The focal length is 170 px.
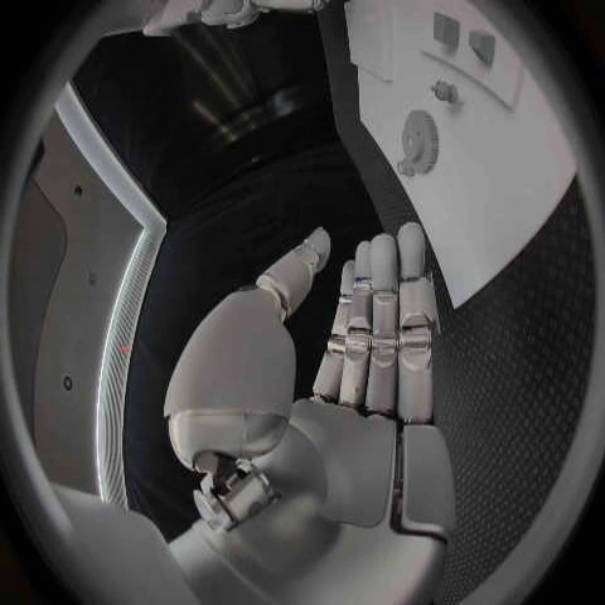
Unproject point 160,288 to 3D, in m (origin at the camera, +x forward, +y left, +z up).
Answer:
(1.097, 1.201, 0.093)

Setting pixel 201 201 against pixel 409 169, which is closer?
pixel 409 169

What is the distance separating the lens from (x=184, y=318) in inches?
36.89

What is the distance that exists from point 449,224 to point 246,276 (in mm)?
921

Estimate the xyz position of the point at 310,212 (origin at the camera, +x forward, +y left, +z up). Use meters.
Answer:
(0.952, -0.032, 0.427)

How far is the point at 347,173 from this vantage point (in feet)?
3.232

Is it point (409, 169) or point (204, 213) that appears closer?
point (409, 169)

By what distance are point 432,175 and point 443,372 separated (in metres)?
0.217

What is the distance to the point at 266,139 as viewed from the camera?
41.16 inches

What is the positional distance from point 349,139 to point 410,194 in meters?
0.351

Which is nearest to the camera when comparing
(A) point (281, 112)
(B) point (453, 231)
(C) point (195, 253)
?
(B) point (453, 231)

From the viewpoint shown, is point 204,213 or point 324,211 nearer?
point 324,211

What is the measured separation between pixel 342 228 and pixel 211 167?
1188 millimetres

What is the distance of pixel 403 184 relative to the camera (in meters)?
0.211

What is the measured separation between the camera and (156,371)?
2.879 ft

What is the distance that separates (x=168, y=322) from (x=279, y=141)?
4.448ft

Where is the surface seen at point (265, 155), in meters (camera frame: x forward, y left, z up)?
(1.155, 0.325, 0.951)

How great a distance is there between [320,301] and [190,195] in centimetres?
151.8

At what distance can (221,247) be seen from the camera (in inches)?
40.90

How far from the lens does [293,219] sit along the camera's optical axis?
0.962 meters

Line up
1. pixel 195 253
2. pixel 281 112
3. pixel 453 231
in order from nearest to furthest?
pixel 453 231 → pixel 281 112 → pixel 195 253

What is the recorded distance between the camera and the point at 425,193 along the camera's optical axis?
6.55 inches

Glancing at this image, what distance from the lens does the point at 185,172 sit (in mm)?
1073
